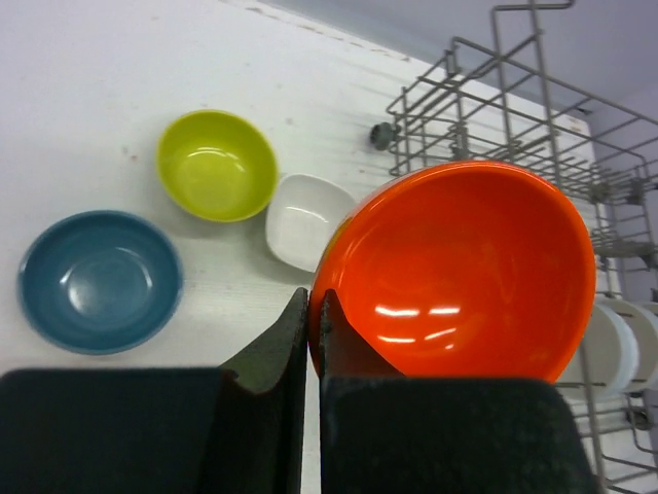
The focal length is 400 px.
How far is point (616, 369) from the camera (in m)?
0.415
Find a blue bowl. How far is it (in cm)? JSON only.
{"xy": [101, 275], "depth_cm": 34.0}
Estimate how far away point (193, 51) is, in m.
0.438
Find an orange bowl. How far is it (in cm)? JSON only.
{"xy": [460, 270], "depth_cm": 17.9}
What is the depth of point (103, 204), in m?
0.364
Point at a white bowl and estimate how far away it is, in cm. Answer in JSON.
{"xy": [309, 206], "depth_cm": 44.7}
